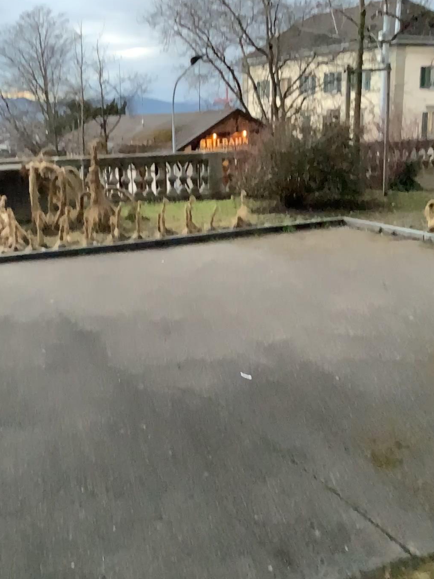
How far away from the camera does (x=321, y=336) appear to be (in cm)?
493

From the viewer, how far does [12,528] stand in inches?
101

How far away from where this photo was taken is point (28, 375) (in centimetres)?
421

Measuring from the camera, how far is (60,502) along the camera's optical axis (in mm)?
2738

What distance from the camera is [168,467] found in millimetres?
3036

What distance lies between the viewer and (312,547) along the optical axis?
247cm

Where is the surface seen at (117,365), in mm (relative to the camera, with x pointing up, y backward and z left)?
(-498, -4391, 645)

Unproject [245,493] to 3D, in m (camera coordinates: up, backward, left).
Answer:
(-0.85, -2.82, -0.12)

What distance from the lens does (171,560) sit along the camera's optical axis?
93.9 inches

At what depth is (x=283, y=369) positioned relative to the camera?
4290 millimetres

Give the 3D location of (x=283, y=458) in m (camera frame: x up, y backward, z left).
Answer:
(-0.77, -3.12, -0.31)

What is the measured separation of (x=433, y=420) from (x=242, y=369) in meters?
1.25

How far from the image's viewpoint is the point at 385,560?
2399 millimetres
